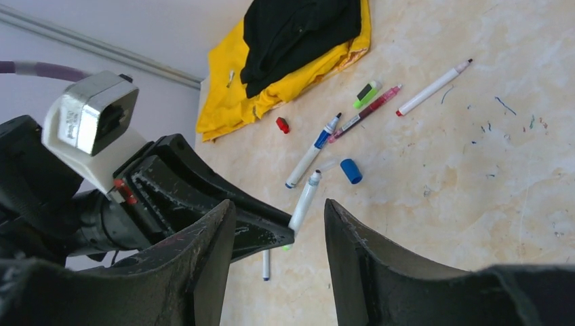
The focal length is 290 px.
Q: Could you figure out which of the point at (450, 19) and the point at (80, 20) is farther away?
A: The point at (80, 20).
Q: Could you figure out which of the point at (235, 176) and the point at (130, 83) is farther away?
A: The point at (235, 176).
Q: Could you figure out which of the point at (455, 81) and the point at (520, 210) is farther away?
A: The point at (455, 81).
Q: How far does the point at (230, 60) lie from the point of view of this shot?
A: About 0.69 m.
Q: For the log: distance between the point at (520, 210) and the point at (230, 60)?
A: About 0.62 m.
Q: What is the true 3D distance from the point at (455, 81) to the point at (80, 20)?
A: About 0.82 m.
